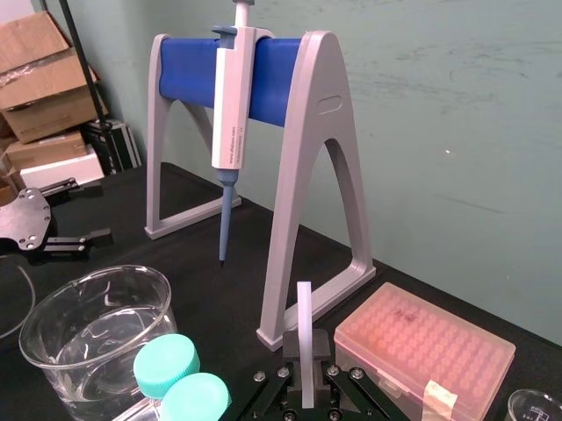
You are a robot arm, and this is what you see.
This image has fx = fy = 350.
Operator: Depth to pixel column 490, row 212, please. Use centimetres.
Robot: Maybe 59.0 centimetres.
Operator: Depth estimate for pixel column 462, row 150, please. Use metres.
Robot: I'd estimate 0.584 metres.
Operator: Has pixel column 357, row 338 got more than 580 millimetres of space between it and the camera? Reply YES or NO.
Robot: NO
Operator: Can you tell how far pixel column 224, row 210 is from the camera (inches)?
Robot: Its depth is about 13.6 inches.
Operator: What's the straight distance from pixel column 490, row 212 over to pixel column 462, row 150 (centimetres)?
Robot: About 11.8 centimetres apart.
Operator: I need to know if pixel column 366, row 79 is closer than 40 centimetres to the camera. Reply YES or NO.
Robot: NO
